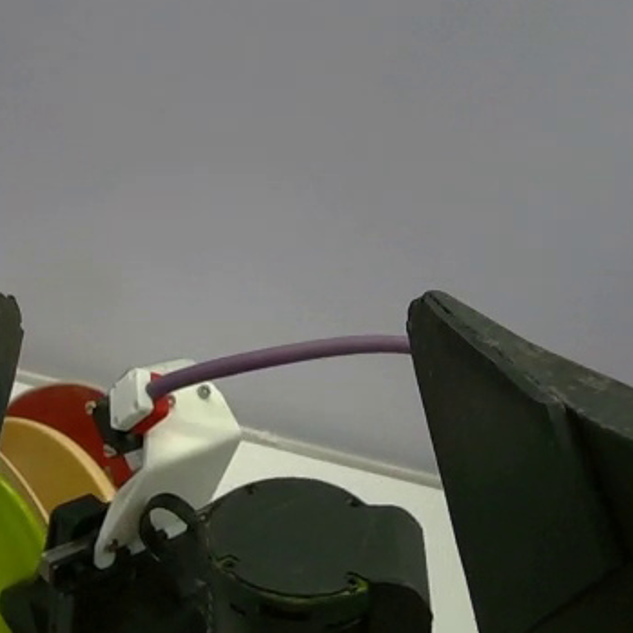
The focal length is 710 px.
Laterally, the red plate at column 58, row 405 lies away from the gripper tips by 13.0 centimetres left.
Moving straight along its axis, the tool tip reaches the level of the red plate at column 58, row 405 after 14.8 centimetres.
